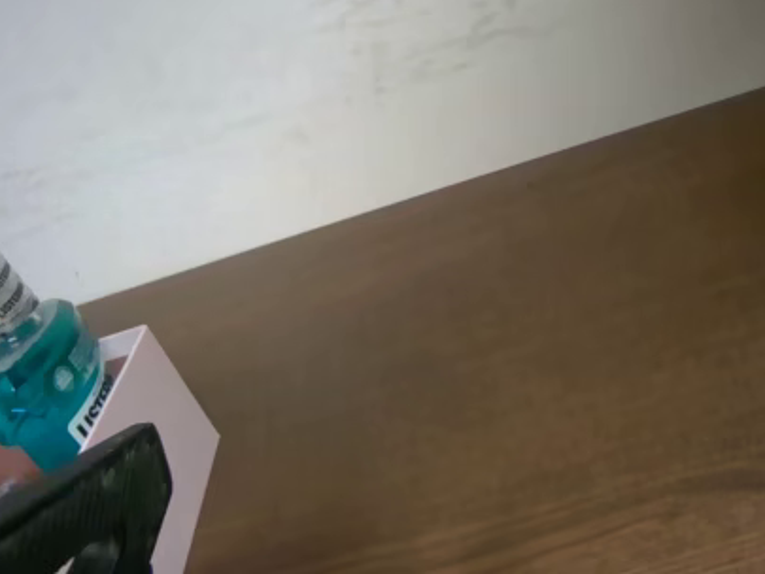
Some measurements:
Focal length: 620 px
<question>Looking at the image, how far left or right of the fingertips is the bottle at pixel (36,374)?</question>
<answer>Left: 7.3 in.</answer>
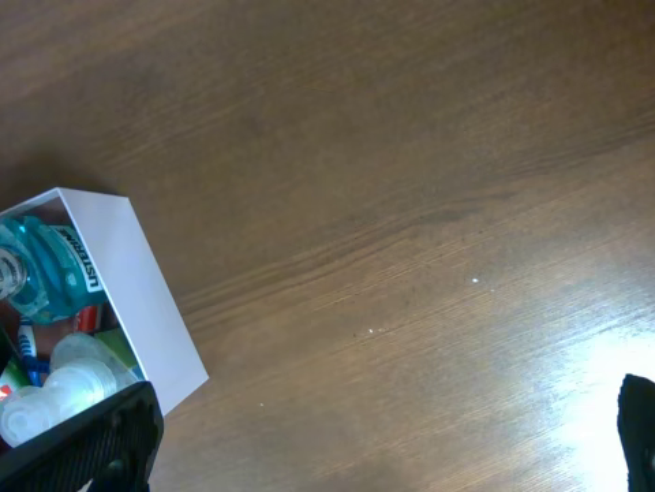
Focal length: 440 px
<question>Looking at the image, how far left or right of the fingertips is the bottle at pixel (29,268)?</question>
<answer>Left: 8.8 in.</answer>
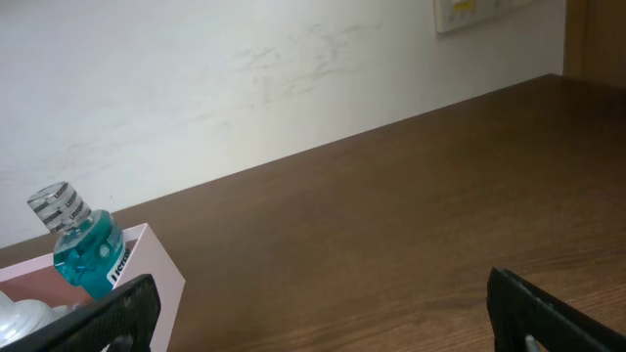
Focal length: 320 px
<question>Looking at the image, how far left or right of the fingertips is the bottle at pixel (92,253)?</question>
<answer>Left: 7.2 in.</answer>
